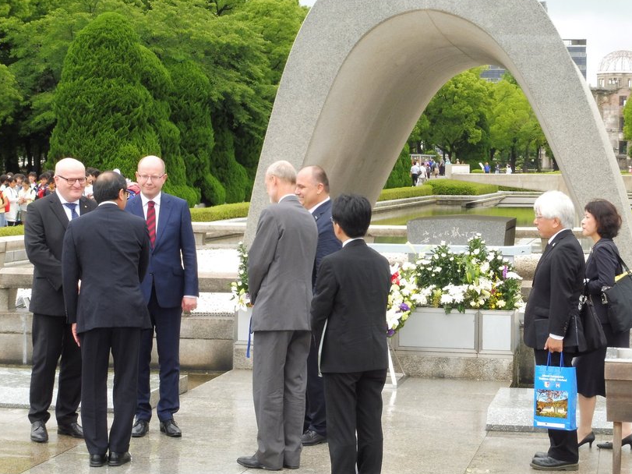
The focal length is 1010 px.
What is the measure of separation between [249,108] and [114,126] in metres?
7.06

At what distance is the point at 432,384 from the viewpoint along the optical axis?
8651 millimetres

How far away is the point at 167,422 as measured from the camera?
22.3ft

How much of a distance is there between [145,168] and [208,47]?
26569mm

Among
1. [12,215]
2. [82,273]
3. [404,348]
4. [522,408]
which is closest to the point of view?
[82,273]

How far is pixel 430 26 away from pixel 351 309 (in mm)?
6837

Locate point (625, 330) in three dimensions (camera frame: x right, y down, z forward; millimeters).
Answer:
(1879, 570, 6128)

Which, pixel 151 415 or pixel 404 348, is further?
pixel 404 348

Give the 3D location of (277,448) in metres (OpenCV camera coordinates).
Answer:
(-0.23, 1.25, 5.93)

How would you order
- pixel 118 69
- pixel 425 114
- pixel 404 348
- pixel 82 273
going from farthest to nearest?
pixel 425 114
pixel 118 69
pixel 404 348
pixel 82 273

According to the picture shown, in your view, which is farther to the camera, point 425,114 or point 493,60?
point 425,114

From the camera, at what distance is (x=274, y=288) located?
5.94 m

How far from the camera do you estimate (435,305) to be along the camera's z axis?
29.5 ft

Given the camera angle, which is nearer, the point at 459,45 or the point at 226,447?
the point at 226,447

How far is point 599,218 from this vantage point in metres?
6.13

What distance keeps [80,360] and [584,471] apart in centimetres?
338

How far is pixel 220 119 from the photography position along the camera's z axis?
114 feet

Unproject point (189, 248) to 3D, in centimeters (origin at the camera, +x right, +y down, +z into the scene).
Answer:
(-85, 8, 678)

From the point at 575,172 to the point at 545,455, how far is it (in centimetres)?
478

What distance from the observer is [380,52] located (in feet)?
38.0

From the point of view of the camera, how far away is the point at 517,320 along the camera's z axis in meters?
9.08

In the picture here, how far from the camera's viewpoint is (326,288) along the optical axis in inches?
200

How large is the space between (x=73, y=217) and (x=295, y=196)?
1.67m
